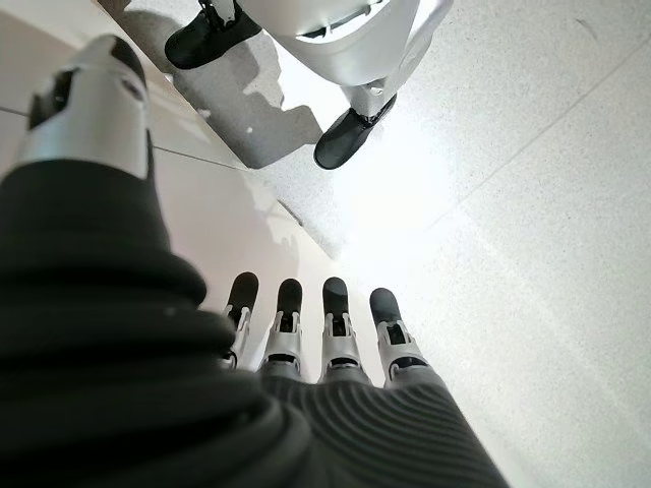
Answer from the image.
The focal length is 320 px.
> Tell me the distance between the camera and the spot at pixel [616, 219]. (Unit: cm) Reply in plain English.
Seen from the camera, the spot at pixel [616, 219] lies at a depth of 57.5cm.
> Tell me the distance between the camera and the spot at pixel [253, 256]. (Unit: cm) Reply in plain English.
Seen from the camera, the spot at pixel [253, 256] lies at a depth of 23.9cm.
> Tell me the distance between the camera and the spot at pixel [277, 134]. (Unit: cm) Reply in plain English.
Seen from the camera, the spot at pixel [277, 134] lies at a depth of 57.0cm.
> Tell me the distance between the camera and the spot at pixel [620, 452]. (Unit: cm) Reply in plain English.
Seen from the camera, the spot at pixel [620, 452] lies at a depth of 56.5cm.
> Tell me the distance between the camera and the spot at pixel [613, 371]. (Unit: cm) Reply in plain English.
Seen from the camera, the spot at pixel [613, 371] lies at a depth of 58.4cm.
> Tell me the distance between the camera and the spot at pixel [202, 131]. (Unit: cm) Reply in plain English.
Seen from the camera, the spot at pixel [202, 131] lies at a depth of 42.7cm.
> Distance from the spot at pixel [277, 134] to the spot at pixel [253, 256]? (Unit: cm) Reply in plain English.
The distance of the spot at pixel [253, 256] from the spot at pixel [277, 134] is about 38.0cm.
